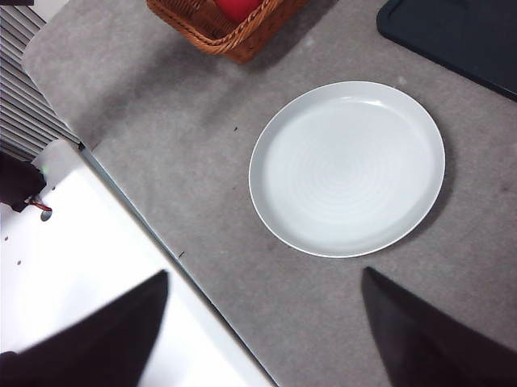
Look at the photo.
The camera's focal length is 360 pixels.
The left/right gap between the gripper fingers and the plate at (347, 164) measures 8.3 cm to the right.
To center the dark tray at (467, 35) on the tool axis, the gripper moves 20.3 cm to the right and 8.6 cm up.
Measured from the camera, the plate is 36.5 cm away.
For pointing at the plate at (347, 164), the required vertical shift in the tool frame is down.
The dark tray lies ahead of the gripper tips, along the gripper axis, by 29.5 cm.
